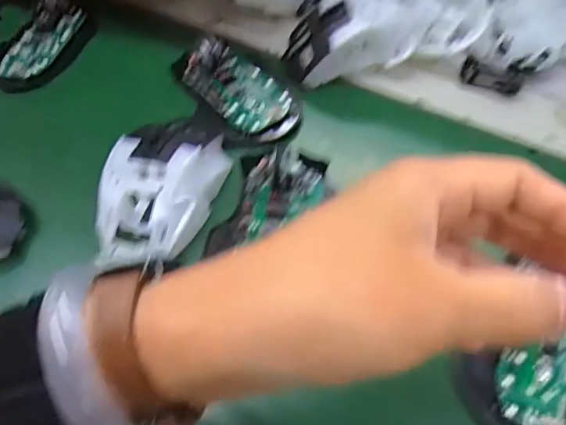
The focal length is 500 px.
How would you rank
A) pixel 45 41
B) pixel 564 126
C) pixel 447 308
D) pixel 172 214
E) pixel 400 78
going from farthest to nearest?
pixel 45 41 > pixel 400 78 > pixel 564 126 > pixel 172 214 > pixel 447 308

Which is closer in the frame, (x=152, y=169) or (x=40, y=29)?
(x=152, y=169)

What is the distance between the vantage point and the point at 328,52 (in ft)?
1.151

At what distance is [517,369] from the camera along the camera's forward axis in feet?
0.771

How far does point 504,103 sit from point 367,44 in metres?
0.104

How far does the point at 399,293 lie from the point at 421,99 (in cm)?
25.9

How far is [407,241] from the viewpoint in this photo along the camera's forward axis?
139 millimetres

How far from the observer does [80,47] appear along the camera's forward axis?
1.398 feet

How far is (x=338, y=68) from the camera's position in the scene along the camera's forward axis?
363mm

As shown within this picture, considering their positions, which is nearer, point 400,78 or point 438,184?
point 438,184

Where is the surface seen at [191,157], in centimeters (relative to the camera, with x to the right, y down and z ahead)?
(-5.6, -3.3, 30.3)

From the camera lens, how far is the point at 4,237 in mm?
301

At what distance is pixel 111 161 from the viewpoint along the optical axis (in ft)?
0.978

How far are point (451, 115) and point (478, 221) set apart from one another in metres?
0.182

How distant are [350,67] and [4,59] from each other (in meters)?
0.281

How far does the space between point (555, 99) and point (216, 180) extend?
0.238 m

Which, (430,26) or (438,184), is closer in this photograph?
(438,184)

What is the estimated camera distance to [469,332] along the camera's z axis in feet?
0.429

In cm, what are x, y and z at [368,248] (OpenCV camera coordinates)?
(2.3, 1.0, 13.5)

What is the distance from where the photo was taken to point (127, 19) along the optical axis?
0.457 m

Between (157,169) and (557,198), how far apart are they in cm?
21.0

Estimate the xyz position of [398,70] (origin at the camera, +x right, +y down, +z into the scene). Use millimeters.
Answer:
(86, -105, 372)

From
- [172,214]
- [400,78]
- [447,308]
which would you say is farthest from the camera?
[400,78]
